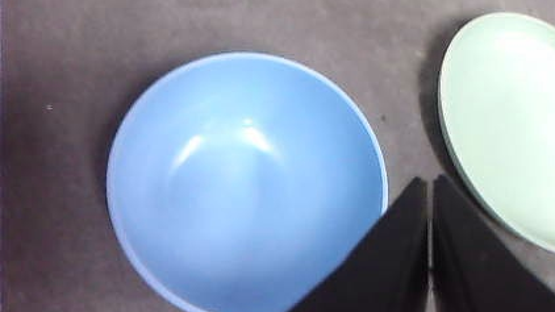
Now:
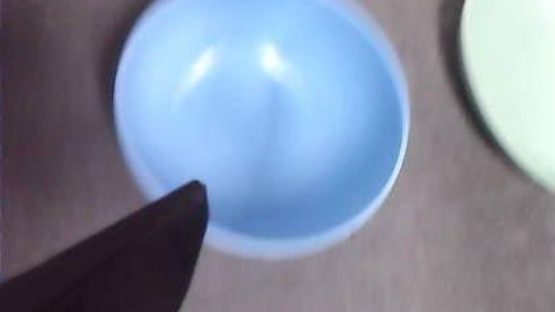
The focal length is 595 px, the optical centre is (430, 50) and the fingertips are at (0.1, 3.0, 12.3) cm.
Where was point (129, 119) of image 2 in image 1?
[120, 205]
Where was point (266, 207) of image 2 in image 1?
[251, 285]
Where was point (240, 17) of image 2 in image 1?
[226, 99]
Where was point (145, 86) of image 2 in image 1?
[135, 172]
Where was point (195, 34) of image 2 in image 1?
[183, 119]
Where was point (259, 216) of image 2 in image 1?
[245, 294]
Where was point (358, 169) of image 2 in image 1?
[341, 240]
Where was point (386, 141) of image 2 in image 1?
[365, 212]
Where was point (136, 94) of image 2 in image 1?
[126, 179]
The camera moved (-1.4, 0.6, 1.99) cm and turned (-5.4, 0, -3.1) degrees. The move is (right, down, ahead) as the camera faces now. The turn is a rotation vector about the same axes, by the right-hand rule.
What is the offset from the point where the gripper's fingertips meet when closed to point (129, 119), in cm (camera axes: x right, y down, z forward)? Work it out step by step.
In image 1: (120, 205)
Lens distortion: small, but the shift is too small to rely on once the turn is undone
Depth by eye ≈ 25.5 cm
Right of the camera = (x − centre x) × depth / focal length = (129 − 430) × 25.5 / 595 = -12.9 cm
Down from the camera = (y − centre y) × depth / focal length = (119 − 50) × 25.5 / 595 = 3.0 cm
Offset = (right, down, depth) − fingertips = (-12.9, 3.0, 25.5) − (0.1, 3.0, 12.3) = (-13.0, 0.0, 13.2) cm
Between the fingers? no
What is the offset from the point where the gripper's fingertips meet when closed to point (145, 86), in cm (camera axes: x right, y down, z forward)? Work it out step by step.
In image 1: (135, 172)
Lens distortion: small, but the shift is too small to rely on once the turn is undone
Depth by eye ≈ 27.1 cm
Right of the camera = (x − centre x) × depth / focal length = (145 − 430) × 27.1 / 595 = -13.0 cm
Down from the camera = (y − centre y) × depth / focal length = (86 − 50) × 27.1 / 595 = 1.6 cm
Offset = (right, down, depth) − fingertips = (-13.0, 1.6, 27.1) − (0.1, 3.0, 12.3) = (-13.1, -1.4, 14.8) cm
Between the fingers? no
